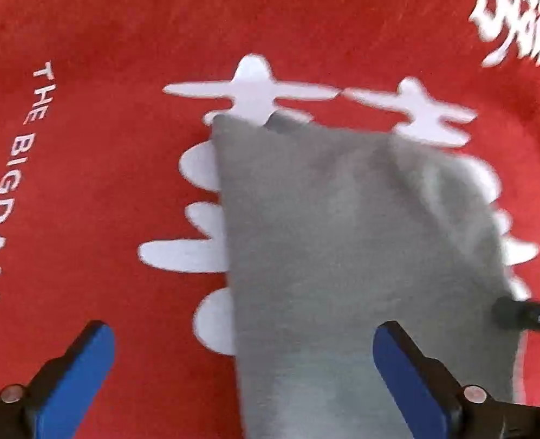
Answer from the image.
(1) Is the camera more than 20 cm away from the spot at column 206, row 106?
Solution: yes
(2) If I'm looking through this camera, how far away is the spot at column 134, row 114 (centimeters)?
Solution: 30.3
(3) Quick one: depth of the spot at column 153, row 179 (centimeters)?
Solution: 27.2
(4) how far apart the spot at column 256, row 213 and the spot at column 28, row 51
Report lengths in centimeters.
Solution: 32.2
(5) Is the spot at column 256, row 213 more remote from the camera than the spot at column 28, row 51?
Solution: no
(6) What depth does the camera see the spot at column 436, row 369 at (centimeters)?
Solution: 8.1
(7) What's the distance to the spot at column 28, row 246 from the camera position (centimeters)?
Solution: 23.9
(8) Distance from the spot at column 28, row 246 to the spot at column 134, row 114 (centimeters)?
Solution: 16.4
